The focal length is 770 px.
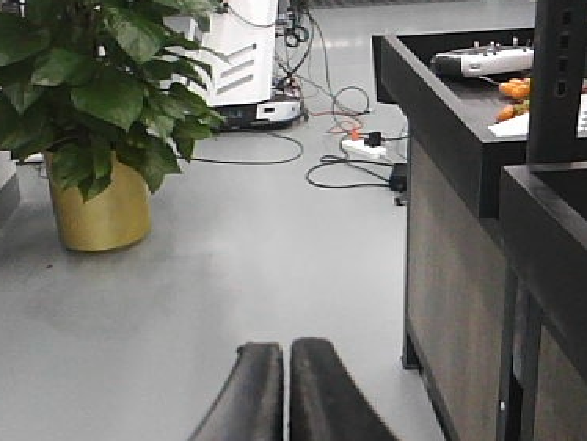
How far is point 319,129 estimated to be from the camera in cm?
358.6

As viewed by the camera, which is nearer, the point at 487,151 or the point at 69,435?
the point at 487,151

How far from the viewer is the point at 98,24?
2.180 m

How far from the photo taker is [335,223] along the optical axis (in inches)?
101.72

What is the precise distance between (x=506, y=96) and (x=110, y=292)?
128.4cm

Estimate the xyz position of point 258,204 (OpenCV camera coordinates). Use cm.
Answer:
(-12.7, -5.6, 276.5)

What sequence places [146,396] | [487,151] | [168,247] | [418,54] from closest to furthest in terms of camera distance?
[487,151] < [418,54] < [146,396] < [168,247]

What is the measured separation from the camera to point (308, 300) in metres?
2.111

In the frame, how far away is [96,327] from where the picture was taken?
2.010m

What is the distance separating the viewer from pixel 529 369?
0.943m

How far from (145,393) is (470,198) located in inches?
39.76

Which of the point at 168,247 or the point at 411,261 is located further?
the point at 168,247

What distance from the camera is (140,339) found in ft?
6.392

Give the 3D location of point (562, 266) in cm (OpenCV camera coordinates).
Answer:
(24.2, 4.1, 71.1)

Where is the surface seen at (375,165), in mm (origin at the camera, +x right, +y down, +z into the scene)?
(328, -220, 3112)

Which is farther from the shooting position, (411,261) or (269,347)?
(411,261)

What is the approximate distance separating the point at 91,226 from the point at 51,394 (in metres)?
0.723

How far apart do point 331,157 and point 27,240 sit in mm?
1271

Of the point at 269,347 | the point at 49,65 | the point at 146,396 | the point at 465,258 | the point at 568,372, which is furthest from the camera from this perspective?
the point at 49,65

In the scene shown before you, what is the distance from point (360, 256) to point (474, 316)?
115.1cm

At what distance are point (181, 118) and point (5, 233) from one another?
2.647ft

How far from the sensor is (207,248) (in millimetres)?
2433

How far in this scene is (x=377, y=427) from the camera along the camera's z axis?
9.4 centimetres
